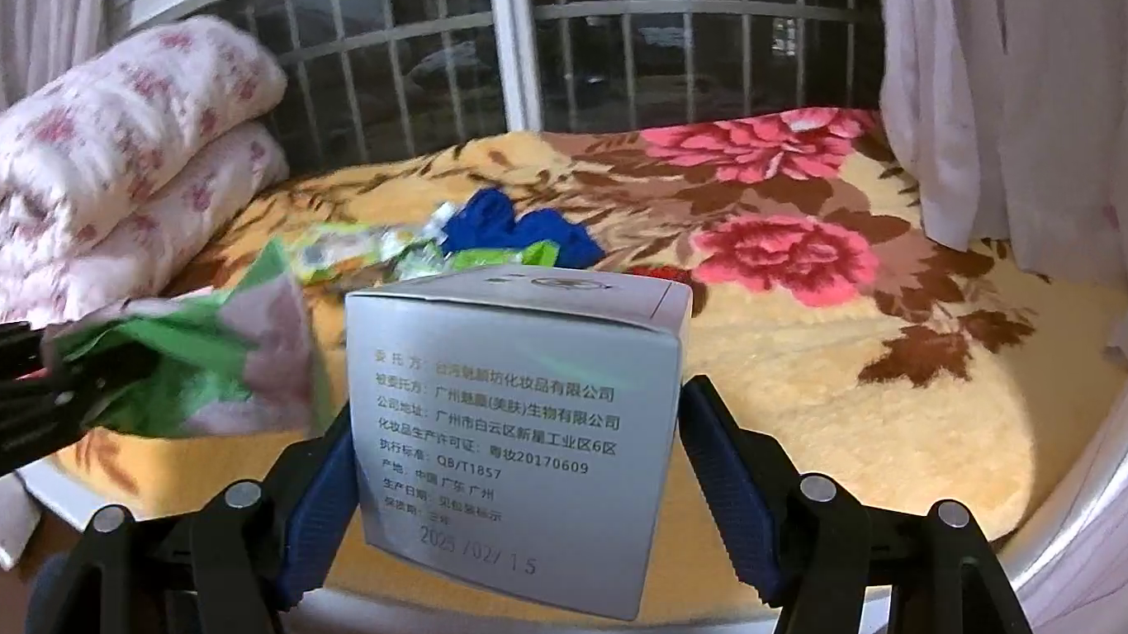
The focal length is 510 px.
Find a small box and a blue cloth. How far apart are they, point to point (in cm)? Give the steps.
Small box: at (516, 399), depth: about 8.9 cm
Blue cloth: at (484, 224), depth: about 46.7 cm
Difference in the image plane: about 7.3 cm
Depth difference = 46.7 - 8.9 = 37.8 cm
Distance = sqrt(difference in the image plane^2 + depth difference^2) = sqrt(7.3^2 + 37.8^2) = 38.5 cm
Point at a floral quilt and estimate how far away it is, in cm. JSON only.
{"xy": [915, 370], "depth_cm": 28.2}
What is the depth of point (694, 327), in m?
0.41
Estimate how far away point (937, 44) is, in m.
0.40
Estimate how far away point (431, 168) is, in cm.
77.9
